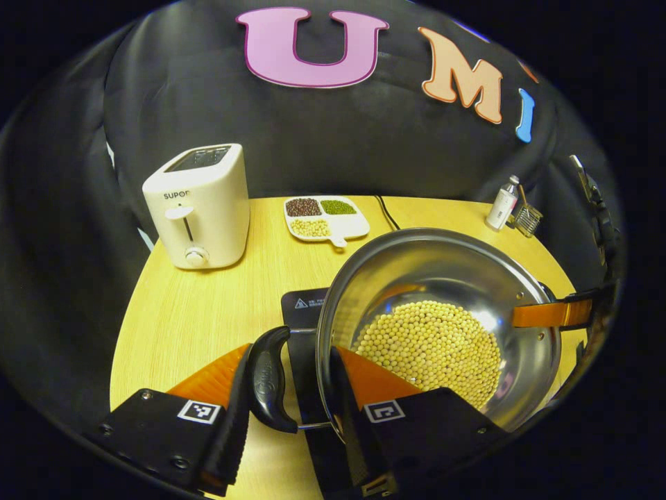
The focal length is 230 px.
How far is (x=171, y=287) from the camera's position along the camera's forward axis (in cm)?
27.0

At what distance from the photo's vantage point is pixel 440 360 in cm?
17.3

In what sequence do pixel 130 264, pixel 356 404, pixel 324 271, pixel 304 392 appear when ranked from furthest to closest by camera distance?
pixel 130 264
pixel 324 271
pixel 304 392
pixel 356 404

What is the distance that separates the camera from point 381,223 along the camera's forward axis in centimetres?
46.5

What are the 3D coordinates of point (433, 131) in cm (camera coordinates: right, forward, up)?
(27.7, 45.6, 34.1)

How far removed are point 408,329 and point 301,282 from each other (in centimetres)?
17.5

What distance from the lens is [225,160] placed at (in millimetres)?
271

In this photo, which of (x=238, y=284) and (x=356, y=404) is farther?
(x=238, y=284)

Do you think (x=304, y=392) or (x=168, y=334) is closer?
(x=304, y=392)

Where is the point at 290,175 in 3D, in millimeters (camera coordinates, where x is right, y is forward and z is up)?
(-96, 494, 203)

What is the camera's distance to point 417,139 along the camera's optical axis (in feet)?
1.554

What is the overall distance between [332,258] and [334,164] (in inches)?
11.04

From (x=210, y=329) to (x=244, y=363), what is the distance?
178 millimetres

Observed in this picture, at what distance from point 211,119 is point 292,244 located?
0.361m

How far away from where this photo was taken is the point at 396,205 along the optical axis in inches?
21.27

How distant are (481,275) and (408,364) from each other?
5.25 inches

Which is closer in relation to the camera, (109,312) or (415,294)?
(415,294)

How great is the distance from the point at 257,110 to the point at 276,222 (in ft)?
0.931

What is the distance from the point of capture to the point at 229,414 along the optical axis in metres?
0.056

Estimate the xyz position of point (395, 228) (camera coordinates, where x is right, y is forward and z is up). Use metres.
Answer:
(0.133, 0.455, 0.050)

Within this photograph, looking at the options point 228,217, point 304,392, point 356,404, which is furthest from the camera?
point 228,217

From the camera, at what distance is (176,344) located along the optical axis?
0.675ft

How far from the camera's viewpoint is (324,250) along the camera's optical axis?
1.235 feet
